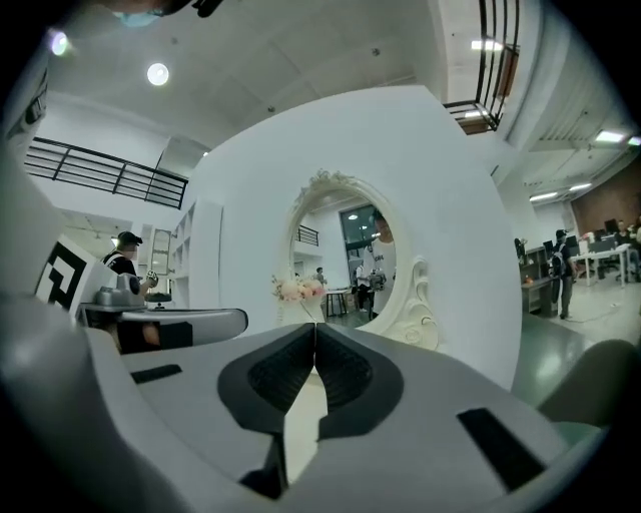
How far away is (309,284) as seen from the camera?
0.656 metres

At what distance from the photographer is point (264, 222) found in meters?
0.851

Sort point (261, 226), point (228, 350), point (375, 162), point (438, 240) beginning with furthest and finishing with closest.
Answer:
point (261, 226) → point (375, 162) → point (438, 240) → point (228, 350)

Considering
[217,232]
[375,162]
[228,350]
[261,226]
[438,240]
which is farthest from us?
[217,232]

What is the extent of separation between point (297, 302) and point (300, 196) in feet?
1.469

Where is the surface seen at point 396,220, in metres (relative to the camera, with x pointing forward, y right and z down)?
(0.454, 0.247, -0.103)

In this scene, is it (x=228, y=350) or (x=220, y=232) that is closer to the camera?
(x=228, y=350)

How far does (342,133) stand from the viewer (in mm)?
621

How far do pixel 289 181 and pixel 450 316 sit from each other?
90.2cm

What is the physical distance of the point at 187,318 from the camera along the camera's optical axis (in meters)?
0.087

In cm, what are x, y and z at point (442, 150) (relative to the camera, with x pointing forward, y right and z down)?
(40.5, 45.3, -37.8)

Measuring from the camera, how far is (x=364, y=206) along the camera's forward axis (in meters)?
0.549

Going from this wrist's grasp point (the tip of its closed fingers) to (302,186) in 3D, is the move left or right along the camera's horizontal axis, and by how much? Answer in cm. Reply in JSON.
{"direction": "left", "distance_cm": 6.9}

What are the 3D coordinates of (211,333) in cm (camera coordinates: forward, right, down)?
(9.8, -8.7, 6.5)

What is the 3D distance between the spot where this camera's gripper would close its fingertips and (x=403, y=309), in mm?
419

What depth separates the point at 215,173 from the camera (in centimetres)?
151.6

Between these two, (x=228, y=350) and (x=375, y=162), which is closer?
(x=228, y=350)

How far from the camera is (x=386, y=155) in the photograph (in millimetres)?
504

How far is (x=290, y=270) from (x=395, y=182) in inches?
21.88

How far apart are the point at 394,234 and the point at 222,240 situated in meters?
1.247

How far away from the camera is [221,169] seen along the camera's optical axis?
4.686 ft

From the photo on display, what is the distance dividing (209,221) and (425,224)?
4.797ft

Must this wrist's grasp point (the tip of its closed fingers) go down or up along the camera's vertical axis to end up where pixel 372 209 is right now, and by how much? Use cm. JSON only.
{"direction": "up", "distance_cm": 21.1}

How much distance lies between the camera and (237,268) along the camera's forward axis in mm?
964

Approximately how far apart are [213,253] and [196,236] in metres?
0.195

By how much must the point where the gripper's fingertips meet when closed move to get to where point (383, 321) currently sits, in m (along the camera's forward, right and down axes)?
(0.327, 0.207, 0.164)

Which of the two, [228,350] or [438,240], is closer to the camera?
[228,350]
